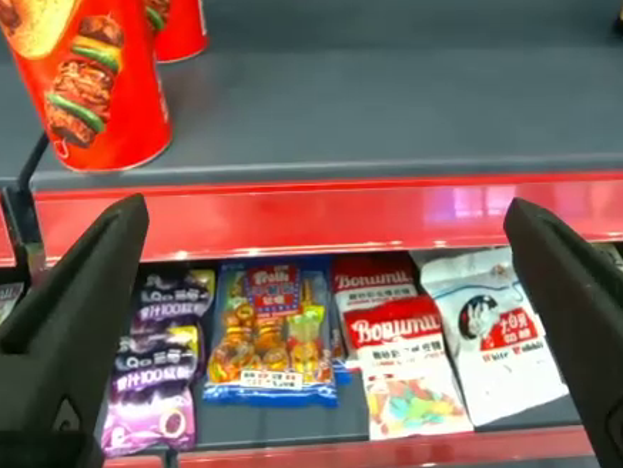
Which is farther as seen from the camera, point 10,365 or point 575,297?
point 575,297

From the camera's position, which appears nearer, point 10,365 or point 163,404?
point 10,365

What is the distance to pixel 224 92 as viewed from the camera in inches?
12.18

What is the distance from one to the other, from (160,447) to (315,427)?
0.189 m

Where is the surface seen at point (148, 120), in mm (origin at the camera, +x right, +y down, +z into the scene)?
(-87, -61, 245)

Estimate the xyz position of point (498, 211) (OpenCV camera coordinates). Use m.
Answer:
(0.104, -0.012, 0.262)

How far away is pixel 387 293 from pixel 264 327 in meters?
0.180

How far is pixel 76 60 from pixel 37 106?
4.3 cm

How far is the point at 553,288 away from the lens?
0.346ft

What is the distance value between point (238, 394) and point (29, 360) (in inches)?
21.02

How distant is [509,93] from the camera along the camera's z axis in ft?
1.027

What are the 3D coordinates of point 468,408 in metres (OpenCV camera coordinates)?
(0.192, 0.215, 0.576)

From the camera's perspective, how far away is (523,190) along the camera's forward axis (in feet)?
0.847

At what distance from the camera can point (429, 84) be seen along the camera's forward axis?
319mm

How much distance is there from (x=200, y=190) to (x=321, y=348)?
1.357 ft

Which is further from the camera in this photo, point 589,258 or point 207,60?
point 207,60

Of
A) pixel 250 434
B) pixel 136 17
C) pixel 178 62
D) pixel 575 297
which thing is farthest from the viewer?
pixel 250 434

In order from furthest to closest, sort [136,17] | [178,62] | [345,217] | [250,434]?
[250,434] > [178,62] > [345,217] > [136,17]

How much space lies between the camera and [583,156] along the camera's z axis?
26.3 cm

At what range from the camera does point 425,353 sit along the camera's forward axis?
603 millimetres

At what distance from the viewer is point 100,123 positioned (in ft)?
0.760

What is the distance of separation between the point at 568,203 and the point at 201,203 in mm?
203

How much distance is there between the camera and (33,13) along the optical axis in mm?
194
